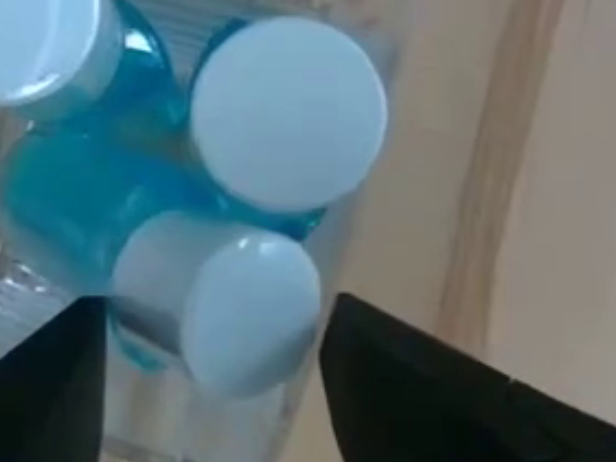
Please report the distance between the lens and the spot at pixel (612, 149).
A. 33.9cm
B. 11.0cm
C. 59.5cm
D. 19.3cm
-> D
Camera distance of the spot at pixel (417, 342)?
A. 4.4cm
B. 9.3cm
-> B
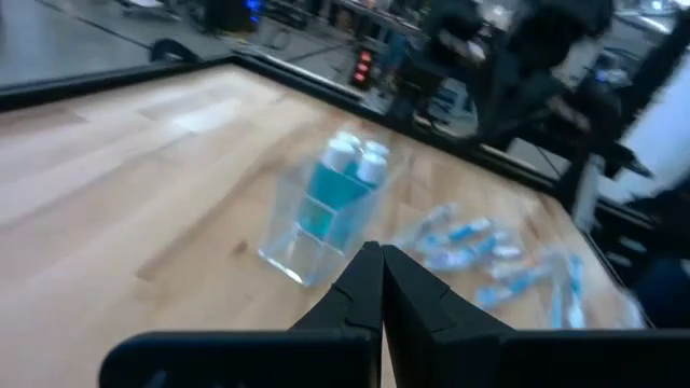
Please report the distance between the lens and the spot at pixel (212, 172).
A. 18.9cm
B. 32.8cm
C. 56.9cm
D. 98.6cm
-> B
Camera distance of the spot at pixel (658, 204)?
A. 277.8cm
B. 174.2cm
C. 68.5cm
D. 109.2cm
-> C
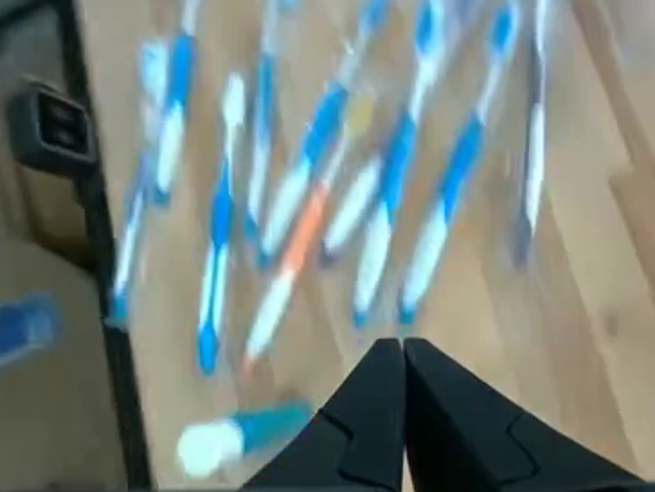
Please report the distance between the lens and the spot at pixel (324, 58).
A. 36.6cm
B. 228.1cm
C. 67.4cm
D. 124.0cm
-> A
Camera distance of the spot at pixel (411, 74)?
A. 48.0cm
B. 34.2cm
-> B
